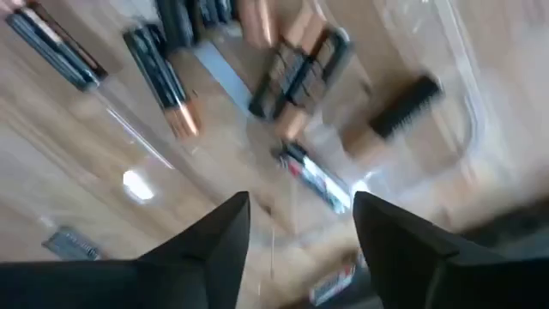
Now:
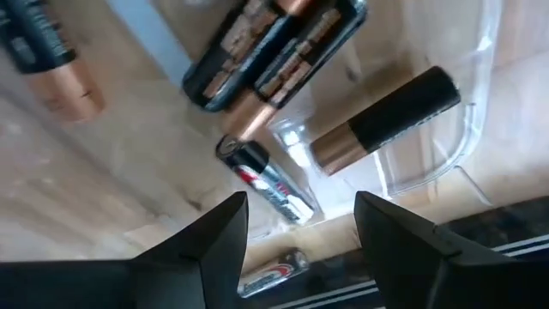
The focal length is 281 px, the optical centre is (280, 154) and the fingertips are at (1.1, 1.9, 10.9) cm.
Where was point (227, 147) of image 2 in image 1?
[278, 148]
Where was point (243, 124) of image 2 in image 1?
[287, 126]
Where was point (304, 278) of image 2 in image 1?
[367, 279]
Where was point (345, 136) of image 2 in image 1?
[365, 132]
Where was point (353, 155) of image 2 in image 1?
[374, 144]
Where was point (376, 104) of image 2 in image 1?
[388, 106]
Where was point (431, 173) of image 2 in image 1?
[460, 157]
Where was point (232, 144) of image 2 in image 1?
[281, 145]
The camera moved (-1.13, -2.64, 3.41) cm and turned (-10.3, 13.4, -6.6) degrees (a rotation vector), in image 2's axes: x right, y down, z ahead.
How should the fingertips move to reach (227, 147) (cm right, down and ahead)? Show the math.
Same point in image 1: (278, 148)
Lens distortion: small
Corrected for the turn = (278, 148) rotated by (10.3, -13.4, 6.6) degrees = (214, 92)
Disparity in y = 92 - 147 = -55 px
Pixels from centre = 92 - 154 = -62 px
Depth = (focal length * move down - pixels from centre * move ahead) / disparity = (281 * (-2.64) - (-62) * 3.41) / (-55) = (-741.84 - (-211.42)) / (-55) = -530.42 / (-55) = 9.6 cm
Right of the camera = (x - centre x) * depth / focal length = (227 - 280) * 9.6 / 281 = -1.8 cm
Down from the camera = (y - centre y) * depth / focal length = (147 - 154) * 9.6 / 281 = -0.2 cm
Offset = (right, down, depth) - fingertips = (-1.8, -0.2, 9.6) - (1.1, 1.9, 10.9) = (-2.9, -2.1, -1.3) cm
Would closing now pinch that exact spot? no
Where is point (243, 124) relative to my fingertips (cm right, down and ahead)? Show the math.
Same point in image 1: (287, 126)
Lens distortion: small
Corrected for the turn = (287, 126) rotated by (10.3, -13.4, 6.6) degrees = (226, 69)
Disparity in y = 69 - 124 = -55 px
Pixels from centre = 69 - 154 = -85 px
Depth = (focal length * move down - pixels from centre * move ahead) / disparity = (281 * (-2.64) - (-85) * 3.41) / (-55) = (-741.84 - (-289.85)) / (-55) = -451.99 / (-55) = 8.2 cm
Right of the camera = (x - centre x) * depth / focal length = (243 - 280) * 8.2 / 281 = -1.1 cm
Down from the camera = (y - centre y) * depth / focal length = (124 - 154) * 8.2 / 281 = -0.9 cm
Offset = (right, down, depth) - fingertips = (-1.1, -0.9, 8.2) - (1.1, 1.9, 10.9) = (-2.2, -2.8, -2.7) cm
Would closing now pinch that exact spot? no
